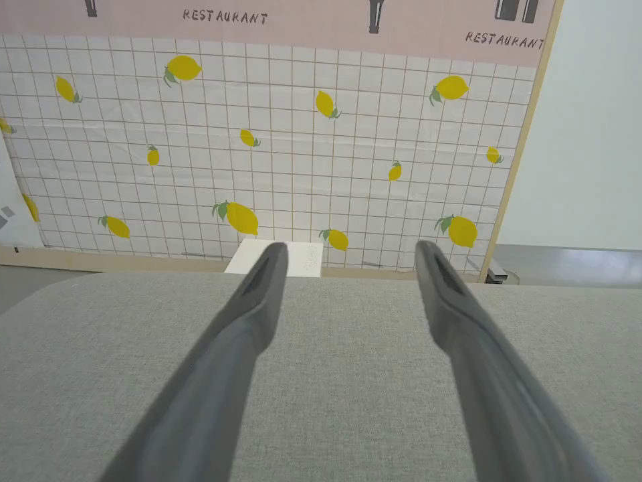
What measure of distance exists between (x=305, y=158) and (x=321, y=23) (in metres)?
0.29

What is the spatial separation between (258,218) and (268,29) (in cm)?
44.5

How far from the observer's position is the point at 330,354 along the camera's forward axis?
282 millimetres

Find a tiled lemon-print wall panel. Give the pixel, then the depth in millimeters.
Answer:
[258, 134], 789 millimeters

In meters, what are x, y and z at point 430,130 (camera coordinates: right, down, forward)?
(0.260, -0.263, 0.764)

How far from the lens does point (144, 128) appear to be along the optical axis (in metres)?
0.79

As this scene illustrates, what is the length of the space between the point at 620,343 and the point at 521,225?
0.86m

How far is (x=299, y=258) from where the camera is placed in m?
0.85

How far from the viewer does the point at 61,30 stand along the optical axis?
69.3 centimetres

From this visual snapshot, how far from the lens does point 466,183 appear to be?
32.19 inches

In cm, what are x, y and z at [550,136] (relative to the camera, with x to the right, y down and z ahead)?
(67.0, -30.6, 90.7)

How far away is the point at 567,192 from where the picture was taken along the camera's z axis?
986 mm

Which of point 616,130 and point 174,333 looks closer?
point 174,333

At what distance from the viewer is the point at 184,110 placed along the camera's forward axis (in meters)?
0.77

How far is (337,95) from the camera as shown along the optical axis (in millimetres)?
737

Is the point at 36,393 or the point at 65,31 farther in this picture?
the point at 65,31
